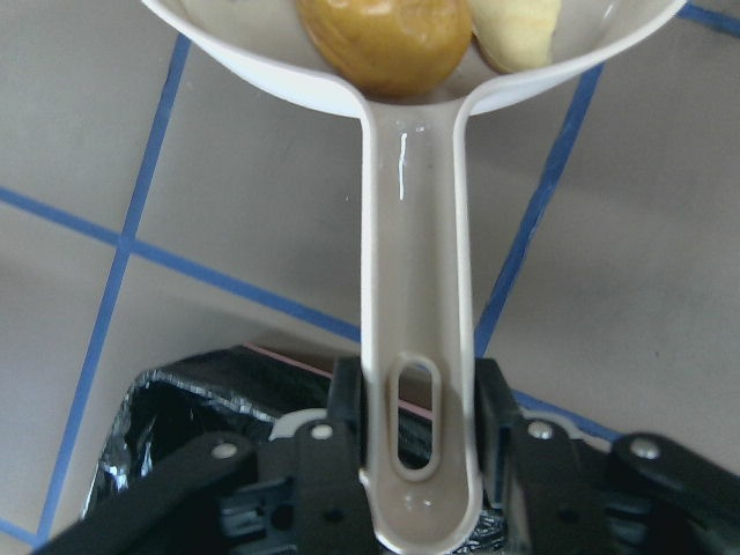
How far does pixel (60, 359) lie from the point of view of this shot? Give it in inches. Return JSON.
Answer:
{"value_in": 14.3}
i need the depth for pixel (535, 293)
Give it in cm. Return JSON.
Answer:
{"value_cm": 32.1}
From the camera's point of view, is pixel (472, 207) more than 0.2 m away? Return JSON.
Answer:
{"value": true}
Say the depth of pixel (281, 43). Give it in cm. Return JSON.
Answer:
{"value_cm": 21.3}
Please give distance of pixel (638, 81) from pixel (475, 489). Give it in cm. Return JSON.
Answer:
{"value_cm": 27.4}
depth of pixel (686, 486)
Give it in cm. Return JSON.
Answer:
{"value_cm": 9.4}
